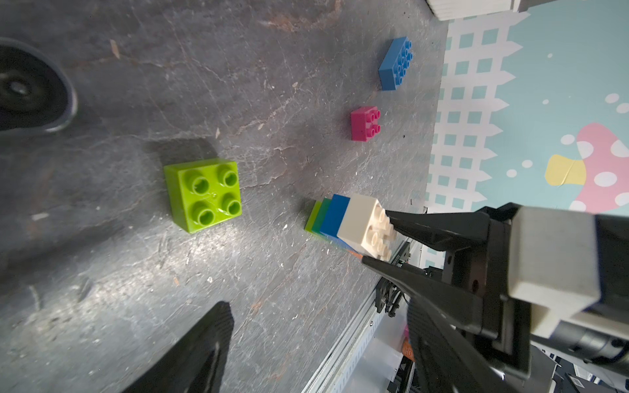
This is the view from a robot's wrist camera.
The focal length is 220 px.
### Looking from the camera, should the label 'the blue block at [398, 58] is on the right of the lime green square brick at [201, 183]' be rejected?
no

### If a fog effect that thickens with distance were added to this image, which of the lime green square brick at [201, 183] or the blue block at [398, 58] would stay more clearly visible?
the lime green square brick

### If you stuck a marker halfway between the lime green square brick at [201, 183] and the blue block at [398, 58], which side of the marker would the lime green square brick at [201, 183] be on, right or left?
left

### Suppose we store range-from-camera for the blue block at [398, 58] and the lime green square brick at [201, 183]. Which gets the minimum of the two ranges, the lime green square brick at [201, 183] or the blue block at [398, 58]?
the lime green square brick

